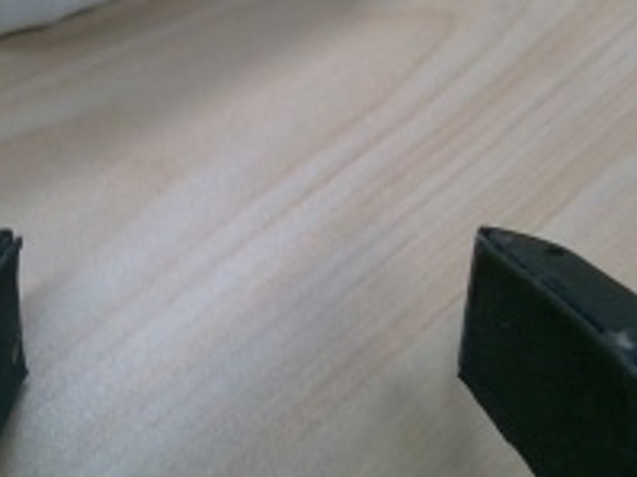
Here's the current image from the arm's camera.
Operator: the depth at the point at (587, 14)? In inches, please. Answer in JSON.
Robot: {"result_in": 7.3}
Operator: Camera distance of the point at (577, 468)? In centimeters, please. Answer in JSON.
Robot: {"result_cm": 8.2}
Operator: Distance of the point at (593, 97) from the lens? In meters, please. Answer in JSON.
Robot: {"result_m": 0.171}
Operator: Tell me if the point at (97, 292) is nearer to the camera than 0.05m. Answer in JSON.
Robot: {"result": false}
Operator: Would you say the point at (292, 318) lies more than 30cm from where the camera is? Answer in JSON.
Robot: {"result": false}
